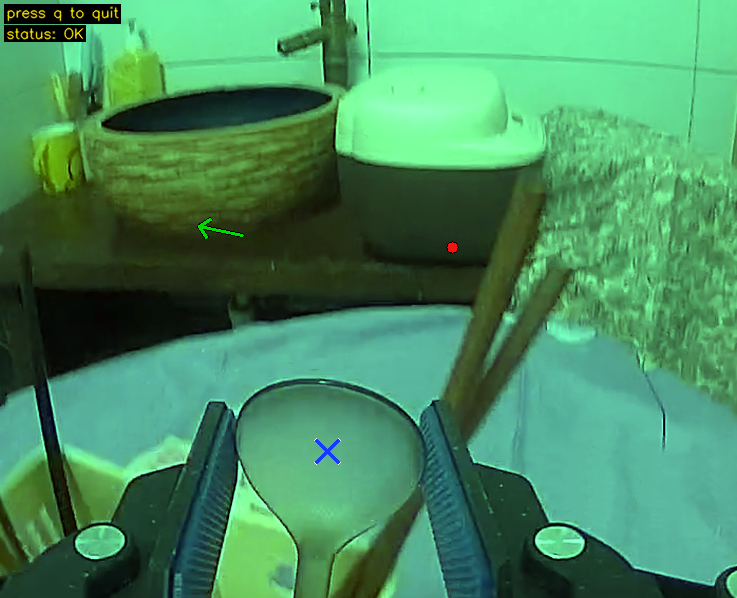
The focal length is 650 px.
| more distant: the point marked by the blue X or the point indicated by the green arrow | the point indicated by the green arrow |
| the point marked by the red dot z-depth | 701 millimetres |
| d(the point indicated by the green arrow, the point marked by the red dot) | 315 millimetres |
